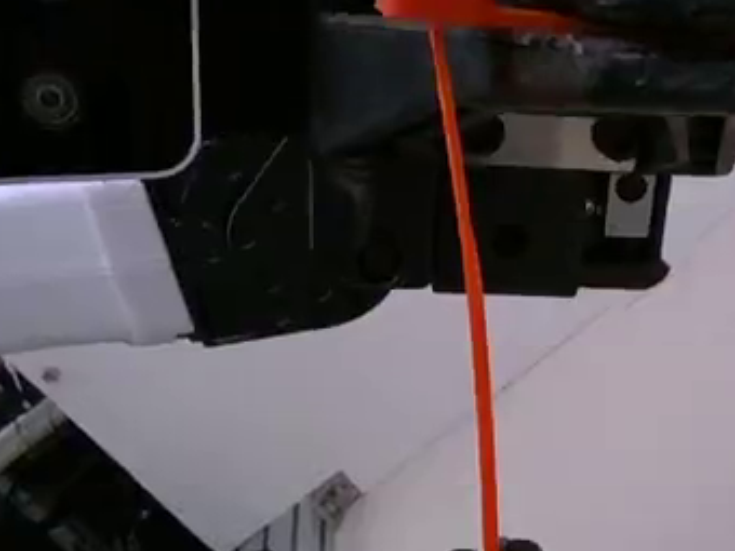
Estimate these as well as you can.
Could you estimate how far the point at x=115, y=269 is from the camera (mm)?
237 mm

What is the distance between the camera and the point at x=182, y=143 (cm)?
13.7 cm

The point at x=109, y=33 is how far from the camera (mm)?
129 mm

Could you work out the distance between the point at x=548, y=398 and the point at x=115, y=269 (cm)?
61.3 cm

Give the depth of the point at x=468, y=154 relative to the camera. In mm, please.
128 mm

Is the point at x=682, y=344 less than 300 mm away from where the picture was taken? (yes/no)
no

